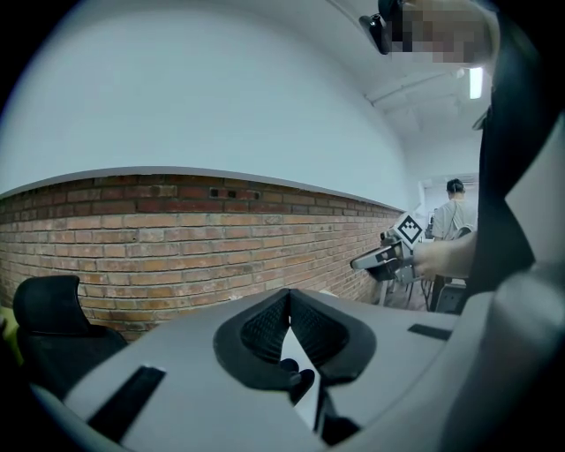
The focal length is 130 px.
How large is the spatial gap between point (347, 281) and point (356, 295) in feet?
1.033

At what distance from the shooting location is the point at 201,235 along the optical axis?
0.509 metres

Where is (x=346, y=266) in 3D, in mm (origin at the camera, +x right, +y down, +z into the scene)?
(537, 348, 1051)

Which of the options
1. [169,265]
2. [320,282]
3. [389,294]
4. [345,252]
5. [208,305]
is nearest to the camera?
[169,265]

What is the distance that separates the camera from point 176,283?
44.6 centimetres

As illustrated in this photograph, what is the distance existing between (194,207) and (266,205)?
329 millimetres

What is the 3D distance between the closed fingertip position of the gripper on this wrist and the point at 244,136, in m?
0.541

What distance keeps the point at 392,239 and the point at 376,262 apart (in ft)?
0.231

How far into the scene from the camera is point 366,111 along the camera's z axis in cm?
105.9

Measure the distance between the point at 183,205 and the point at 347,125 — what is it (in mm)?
1173

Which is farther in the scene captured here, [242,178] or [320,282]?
[320,282]

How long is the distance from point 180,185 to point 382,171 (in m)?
1.694

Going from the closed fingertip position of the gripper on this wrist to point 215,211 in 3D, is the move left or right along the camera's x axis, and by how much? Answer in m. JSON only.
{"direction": "left", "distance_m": 0.300}

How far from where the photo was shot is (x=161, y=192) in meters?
0.416

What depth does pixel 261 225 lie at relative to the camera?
2.138ft

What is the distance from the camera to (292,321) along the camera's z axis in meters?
0.096

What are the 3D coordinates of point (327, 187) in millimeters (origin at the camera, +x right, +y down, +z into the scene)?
(235, -205, 686)

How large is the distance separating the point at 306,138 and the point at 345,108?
0.684 metres

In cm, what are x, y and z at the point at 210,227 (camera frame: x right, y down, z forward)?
(-31.2, 0.8, 52.8)

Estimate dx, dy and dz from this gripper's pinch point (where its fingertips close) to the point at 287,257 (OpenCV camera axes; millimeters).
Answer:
(13, 126, 624)

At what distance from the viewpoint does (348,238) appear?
1.044 m

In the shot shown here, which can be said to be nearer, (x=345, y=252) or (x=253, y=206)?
(x=253, y=206)

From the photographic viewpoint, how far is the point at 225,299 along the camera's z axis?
1.824 feet

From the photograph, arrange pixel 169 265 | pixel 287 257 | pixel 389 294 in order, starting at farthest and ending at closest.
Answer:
pixel 389 294, pixel 287 257, pixel 169 265

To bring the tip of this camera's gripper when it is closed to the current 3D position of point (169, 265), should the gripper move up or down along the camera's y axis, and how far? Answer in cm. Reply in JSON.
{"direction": "down", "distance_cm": 11.0}

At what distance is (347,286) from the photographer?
42.48 inches
